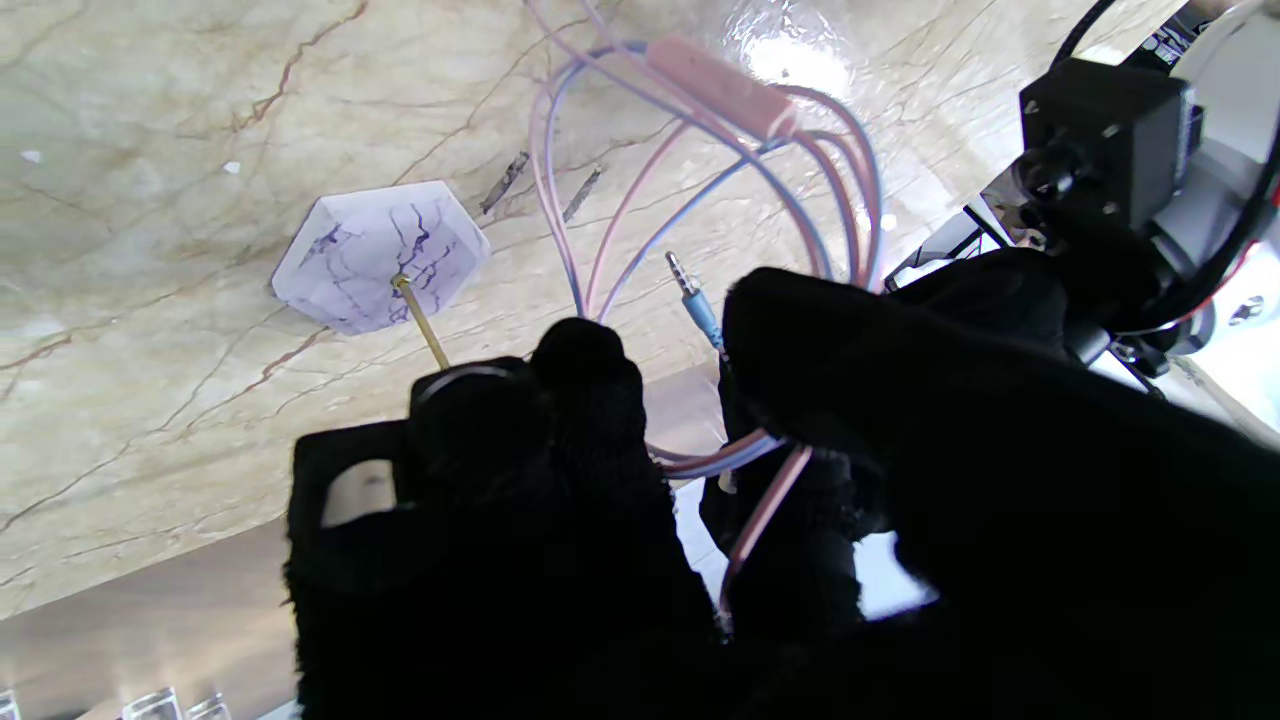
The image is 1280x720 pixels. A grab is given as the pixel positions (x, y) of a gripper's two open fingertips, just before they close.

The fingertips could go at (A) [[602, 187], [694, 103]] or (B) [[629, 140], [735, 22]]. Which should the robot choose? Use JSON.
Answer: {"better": "B", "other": "finger_hits_object"}

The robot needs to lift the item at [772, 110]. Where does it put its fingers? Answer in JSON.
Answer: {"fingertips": [[640, 123], [725, 46]]}

